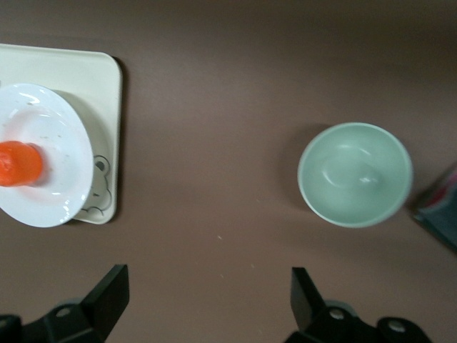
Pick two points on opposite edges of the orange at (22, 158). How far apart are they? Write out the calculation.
Actual size ≈ 6.9 cm
Opposite edges: (22, 142), (22, 185)
Apparent size = 185 - 142 = 43 px
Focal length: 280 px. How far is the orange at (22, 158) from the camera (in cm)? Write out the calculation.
Depth = focal length * actual size / apparent size = 280 * 6.9 / 43 = 44.9 cm
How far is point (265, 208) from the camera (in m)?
0.399
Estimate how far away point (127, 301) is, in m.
0.147
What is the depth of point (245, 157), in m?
0.394
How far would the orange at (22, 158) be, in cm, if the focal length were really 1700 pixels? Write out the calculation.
Depth = focal length * actual size / apparent size = 1700 * 6.9 / 43 = 272.8 cm
